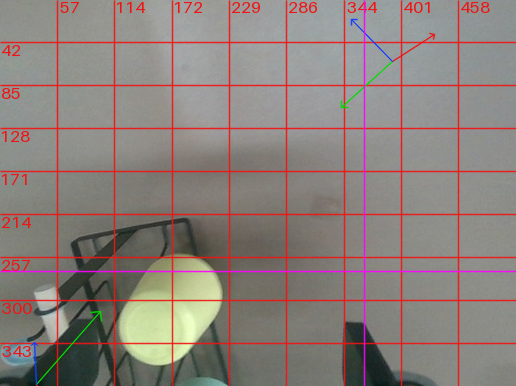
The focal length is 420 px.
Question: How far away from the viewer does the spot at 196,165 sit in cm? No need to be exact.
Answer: 43 cm

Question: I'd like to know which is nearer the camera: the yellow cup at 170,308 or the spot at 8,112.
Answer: the yellow cup at 170,308

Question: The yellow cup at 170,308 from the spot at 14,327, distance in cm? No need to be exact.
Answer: 29 cm

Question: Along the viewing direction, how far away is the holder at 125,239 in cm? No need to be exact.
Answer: 41 cm

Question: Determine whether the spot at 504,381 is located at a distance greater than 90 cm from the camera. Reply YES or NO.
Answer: NO

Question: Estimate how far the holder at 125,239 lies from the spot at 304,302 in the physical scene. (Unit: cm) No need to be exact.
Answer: 20 cm

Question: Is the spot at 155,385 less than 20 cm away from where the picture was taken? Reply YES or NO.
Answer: NO

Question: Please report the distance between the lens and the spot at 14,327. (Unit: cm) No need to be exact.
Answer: 48 cm

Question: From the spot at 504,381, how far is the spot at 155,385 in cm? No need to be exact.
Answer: 40 cm

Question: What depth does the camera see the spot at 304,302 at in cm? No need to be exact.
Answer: 46 cm

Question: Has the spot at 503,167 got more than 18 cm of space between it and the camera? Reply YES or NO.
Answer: YES

